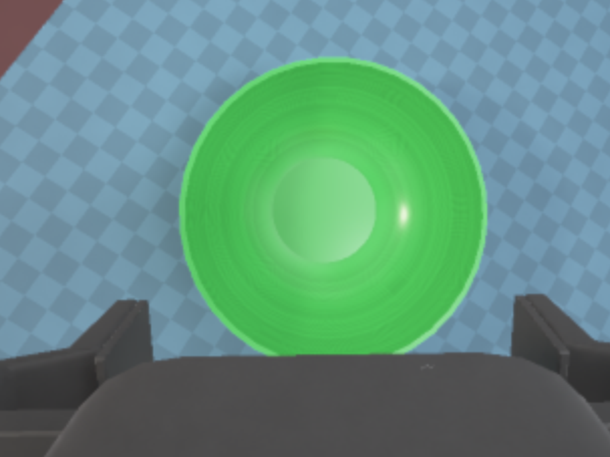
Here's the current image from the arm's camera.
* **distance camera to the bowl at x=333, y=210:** 35.7 centimeters
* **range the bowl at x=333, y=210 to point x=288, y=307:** 7.3 centimeters
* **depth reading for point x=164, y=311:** 35.3 centimeters
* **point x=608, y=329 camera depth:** 38.7 centimeters
